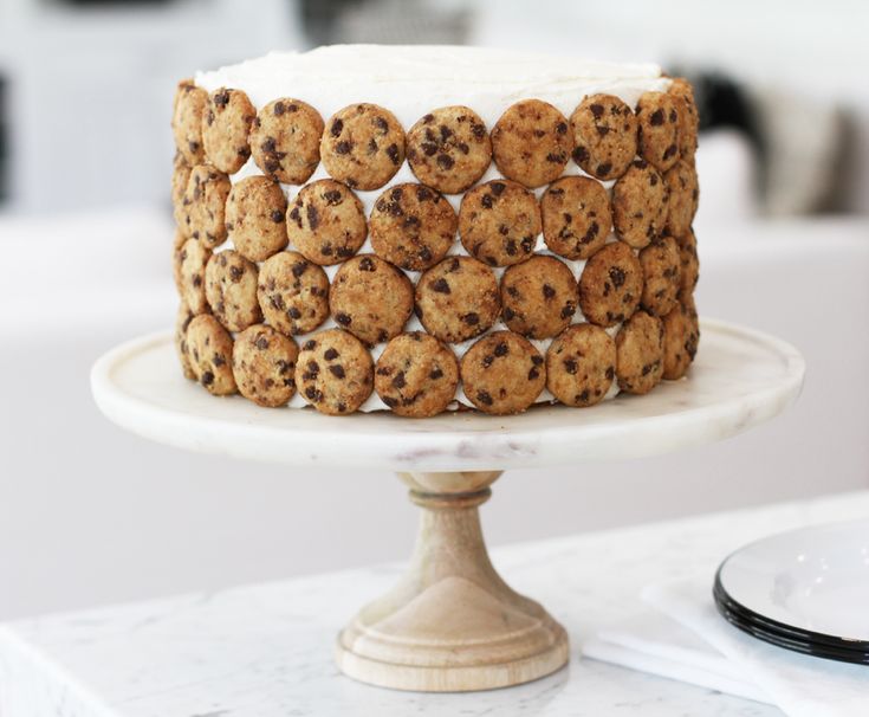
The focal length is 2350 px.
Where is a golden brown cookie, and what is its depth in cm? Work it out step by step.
Pixel: (371, 298)
Opposite edges: (344, 262), (396, 335)
Span in pixels = sqrt((396 - 344)**2 + (335 - 262)**2) = 90 px
Physical span ~ 3.6 cm
Depth = focal length * physical span / span in pixels = 2350 * 3.6 / 90 = 94.0 cm
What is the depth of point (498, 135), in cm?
93.3
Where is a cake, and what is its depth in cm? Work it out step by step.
Pixel: (434, 230)
Opposite edges: (179, 226), (693, 233)
Span in pixels = sqrt((693 - 179)**2 + (233 - 226)**2) = 514 px
Physical span ~ 20.7 cm
Depth = focal length * physical span / span in pixels = 2350 * 20.7 / 514 = 94.6 cm
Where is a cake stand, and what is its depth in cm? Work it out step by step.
Pixel: (452, 486)
Opposite edges: (115, 421), (795, 398)
Span in pixels = sqrt((795 - 115)**2 + (421 - 398)**2) = 680 px
Physical span ~ 28.2 cm
Depth = focal length * physical span / span in pixels = 2350 * 28.2 / 680 = 97.5 cm
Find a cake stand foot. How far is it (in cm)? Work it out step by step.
Pixel: (452, 606)
Opposite edges: (449, 691), (452, 473)
Span in pixels = sqrt((452 - 449)**2 + (691 - 473)**2) = 218 px
Physical span ~ 9.2 cm
Depth = focal length * physical span / span in pixels = 2350 * 9.2 / 218 = 99.2 cm
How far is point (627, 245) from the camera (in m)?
0.965
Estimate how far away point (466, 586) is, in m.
1.006
